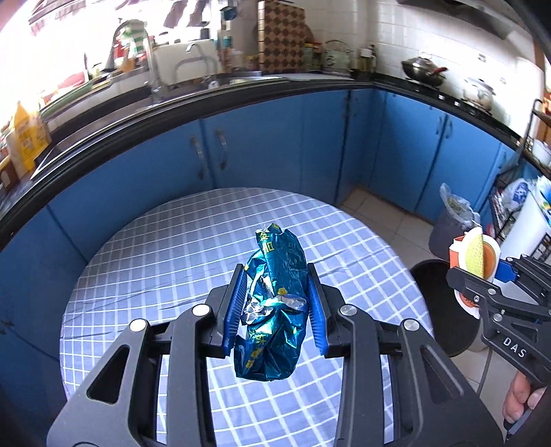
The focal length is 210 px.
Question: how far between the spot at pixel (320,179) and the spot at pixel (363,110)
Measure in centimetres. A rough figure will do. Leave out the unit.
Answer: 47

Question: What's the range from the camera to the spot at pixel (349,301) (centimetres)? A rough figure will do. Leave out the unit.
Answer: 25

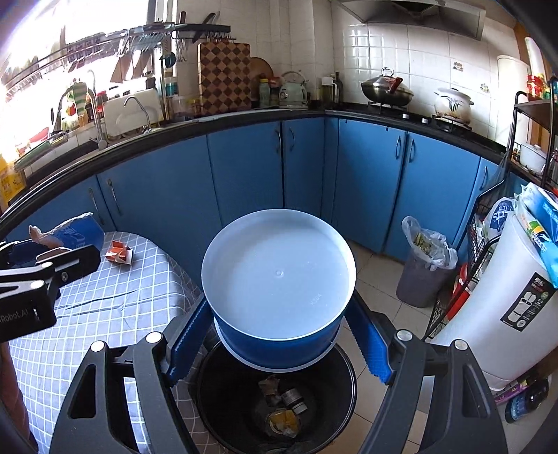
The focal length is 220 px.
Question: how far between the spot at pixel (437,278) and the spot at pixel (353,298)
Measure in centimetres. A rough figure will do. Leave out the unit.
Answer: 90

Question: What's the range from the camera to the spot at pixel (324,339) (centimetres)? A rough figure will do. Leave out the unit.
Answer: 9

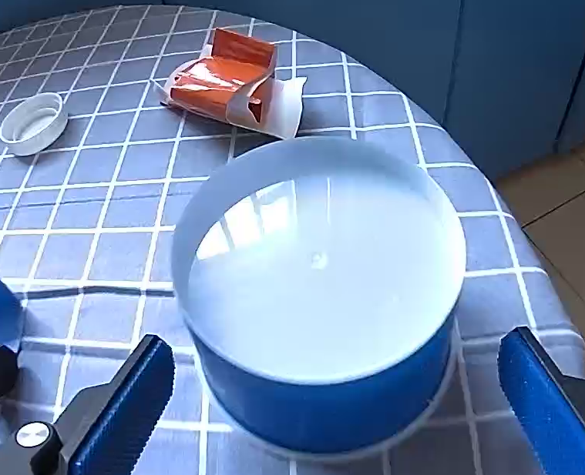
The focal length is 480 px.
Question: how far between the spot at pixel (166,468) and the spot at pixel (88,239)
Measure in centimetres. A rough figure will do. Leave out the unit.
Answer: 10

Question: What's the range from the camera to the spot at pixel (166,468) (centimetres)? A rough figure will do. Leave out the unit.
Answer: 13

